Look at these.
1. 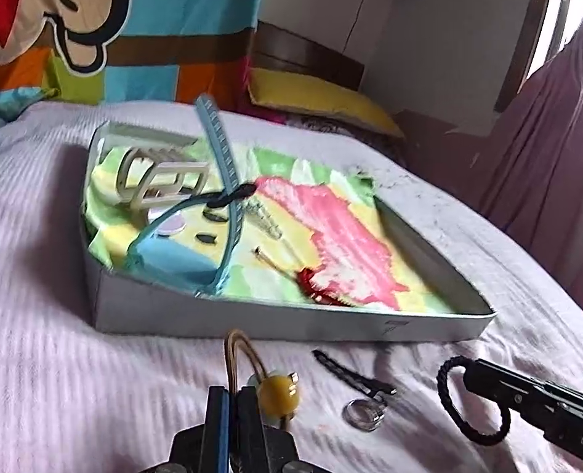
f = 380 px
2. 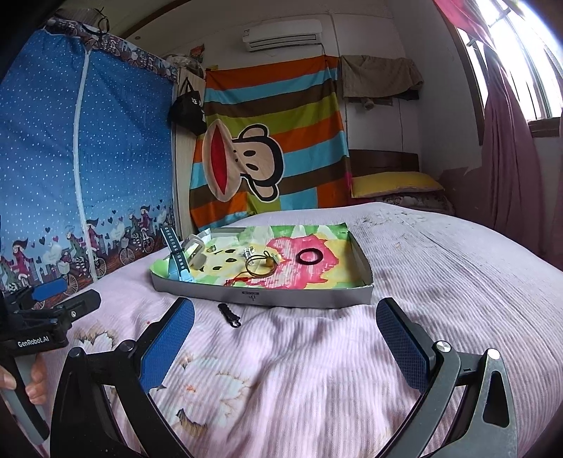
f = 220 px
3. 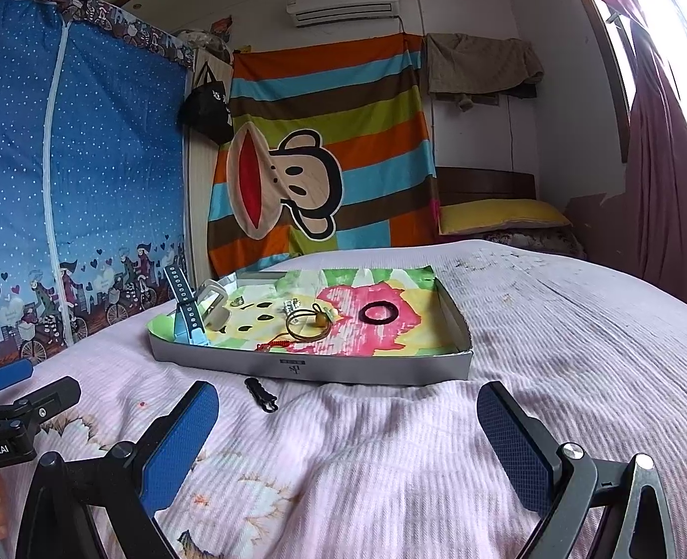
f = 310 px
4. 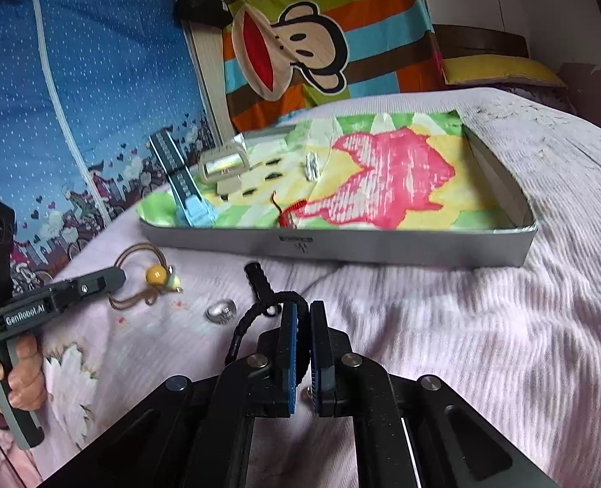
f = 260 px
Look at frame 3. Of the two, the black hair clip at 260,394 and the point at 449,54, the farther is the point at 449,54.
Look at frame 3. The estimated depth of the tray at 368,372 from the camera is 26.1 centimetres.
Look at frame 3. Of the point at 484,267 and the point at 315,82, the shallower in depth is the point at 484,267.
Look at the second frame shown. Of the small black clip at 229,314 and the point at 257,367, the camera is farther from the small black clip at 229,314.
